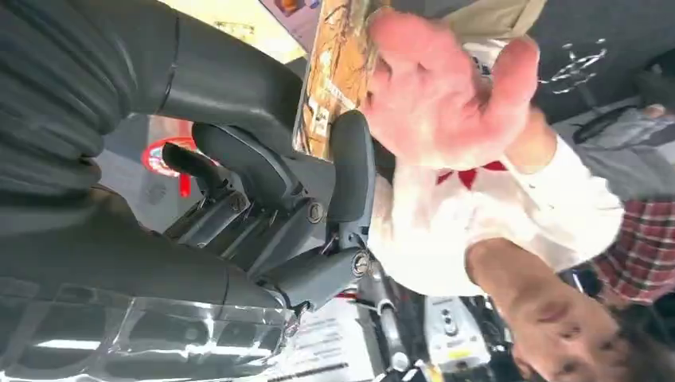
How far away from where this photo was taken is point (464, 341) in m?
1.535

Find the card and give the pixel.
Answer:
[334, 79]
